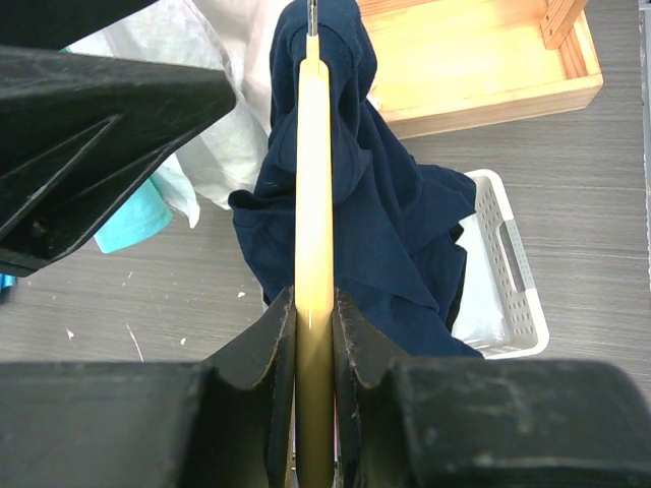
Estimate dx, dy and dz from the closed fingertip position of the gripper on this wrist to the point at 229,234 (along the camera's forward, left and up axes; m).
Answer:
(0.443, 0.132, 0.039)

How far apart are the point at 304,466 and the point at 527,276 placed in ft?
1.28

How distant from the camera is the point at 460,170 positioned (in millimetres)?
548

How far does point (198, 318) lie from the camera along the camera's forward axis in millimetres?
571

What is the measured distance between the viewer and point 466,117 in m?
0.54

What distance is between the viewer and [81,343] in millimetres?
597

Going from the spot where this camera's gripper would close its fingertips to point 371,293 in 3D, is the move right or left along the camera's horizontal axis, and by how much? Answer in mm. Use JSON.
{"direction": "right", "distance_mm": 50}

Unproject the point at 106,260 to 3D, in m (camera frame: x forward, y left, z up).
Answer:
(0.623, 0.335, -0.019)

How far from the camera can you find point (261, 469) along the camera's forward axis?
0.225 feet

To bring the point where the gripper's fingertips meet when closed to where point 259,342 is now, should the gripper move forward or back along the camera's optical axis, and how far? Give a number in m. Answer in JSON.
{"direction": "back", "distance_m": 0.058}

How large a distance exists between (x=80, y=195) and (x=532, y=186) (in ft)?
1.77

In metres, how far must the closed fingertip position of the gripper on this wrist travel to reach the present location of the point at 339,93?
0.09

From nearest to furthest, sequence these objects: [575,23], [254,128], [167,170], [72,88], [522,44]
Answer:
[72,88]
[167,170]
[254,128]
[575,23]
[522,44]

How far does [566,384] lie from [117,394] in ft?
0.12

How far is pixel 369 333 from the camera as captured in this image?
9.7cm

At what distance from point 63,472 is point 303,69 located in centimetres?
14.7

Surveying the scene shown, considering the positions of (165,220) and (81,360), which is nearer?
(165,220)

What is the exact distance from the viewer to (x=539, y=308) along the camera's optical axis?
1.352 ft

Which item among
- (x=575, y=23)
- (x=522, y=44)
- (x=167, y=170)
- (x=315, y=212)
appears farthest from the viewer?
(x=522, y=44)

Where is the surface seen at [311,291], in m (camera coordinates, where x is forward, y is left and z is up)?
(0.117, 0.002, -0.012)

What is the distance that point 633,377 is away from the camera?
0.45 m

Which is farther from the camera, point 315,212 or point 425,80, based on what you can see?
point 425,80

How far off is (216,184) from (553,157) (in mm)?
449

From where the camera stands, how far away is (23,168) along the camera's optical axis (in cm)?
10.3

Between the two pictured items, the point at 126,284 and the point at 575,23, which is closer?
the point at 575,23

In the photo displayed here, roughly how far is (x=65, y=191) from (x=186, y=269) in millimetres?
491

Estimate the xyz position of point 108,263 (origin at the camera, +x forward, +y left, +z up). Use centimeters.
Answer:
(62.1, 33.1, -2.4)
